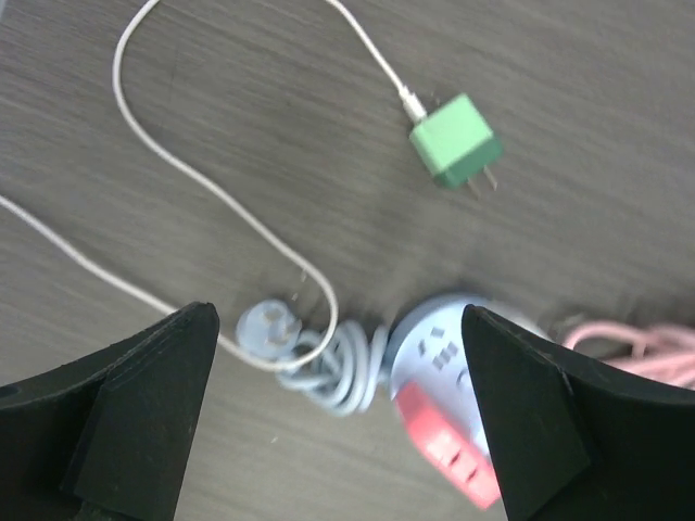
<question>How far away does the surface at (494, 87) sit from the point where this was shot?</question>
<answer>Roughly 11.1 in.</answer>
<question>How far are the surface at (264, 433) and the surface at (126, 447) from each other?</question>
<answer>Roughly 8.7 in.</answer>
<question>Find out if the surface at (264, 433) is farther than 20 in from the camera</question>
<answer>No.</answer>
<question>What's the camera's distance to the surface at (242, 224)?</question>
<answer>Roughly 11.1 in.</answer>
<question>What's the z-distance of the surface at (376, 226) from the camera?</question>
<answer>Roughly 11.2 in.</answer>
